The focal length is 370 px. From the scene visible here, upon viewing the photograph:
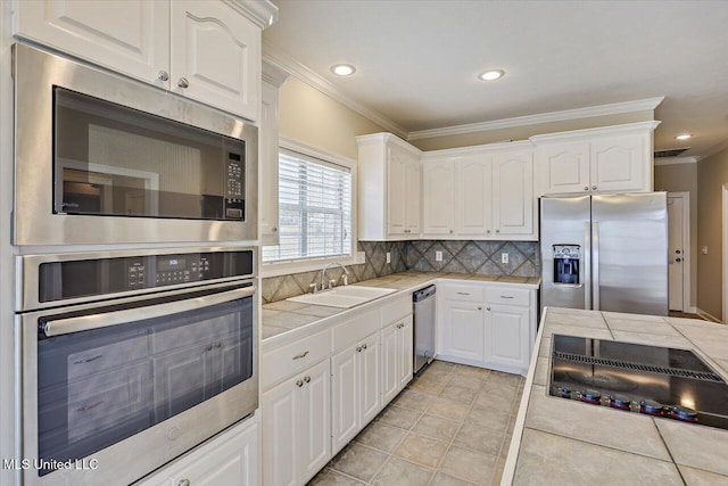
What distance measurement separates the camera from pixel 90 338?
0.93 m

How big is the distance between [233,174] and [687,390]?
158 cm

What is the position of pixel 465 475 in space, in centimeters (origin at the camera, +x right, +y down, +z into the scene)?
(58, 133, 210)

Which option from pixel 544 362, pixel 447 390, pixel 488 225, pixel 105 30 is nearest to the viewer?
pixel 105 30

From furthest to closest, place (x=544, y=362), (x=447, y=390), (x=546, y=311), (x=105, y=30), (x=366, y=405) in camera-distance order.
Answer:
1. (x=447, y=390)
2. (x=366, y=405)
3. (x=546, y=311)
4. (x=544, y=362)
5. (x=105, y=30)

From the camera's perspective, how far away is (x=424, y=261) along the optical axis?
459cm

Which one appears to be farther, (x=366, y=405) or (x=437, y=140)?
(x=437, y=140)

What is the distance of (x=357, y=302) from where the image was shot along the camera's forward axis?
8.64 feet

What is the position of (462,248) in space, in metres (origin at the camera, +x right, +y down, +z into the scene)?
(1.18, 0.07, 4.38)

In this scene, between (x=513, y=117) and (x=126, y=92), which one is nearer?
(x=126, y=92)

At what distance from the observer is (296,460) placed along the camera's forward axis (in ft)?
5.93

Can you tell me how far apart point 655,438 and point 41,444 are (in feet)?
4.57

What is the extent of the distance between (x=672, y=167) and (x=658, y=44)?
5.10 metres

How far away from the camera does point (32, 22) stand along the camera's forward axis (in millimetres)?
820

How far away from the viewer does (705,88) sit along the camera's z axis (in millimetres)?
3146

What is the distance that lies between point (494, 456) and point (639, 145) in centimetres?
291

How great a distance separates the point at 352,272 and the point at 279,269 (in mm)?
1009

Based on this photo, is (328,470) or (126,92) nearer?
(126,92)

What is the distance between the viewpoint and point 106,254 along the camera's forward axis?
3.14 ft

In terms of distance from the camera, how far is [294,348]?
1796 mm

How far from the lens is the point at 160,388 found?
1.09 meters

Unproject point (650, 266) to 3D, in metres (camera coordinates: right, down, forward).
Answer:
(2.38, 0.20, 3.04)

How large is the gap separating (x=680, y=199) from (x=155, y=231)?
7.80 meters
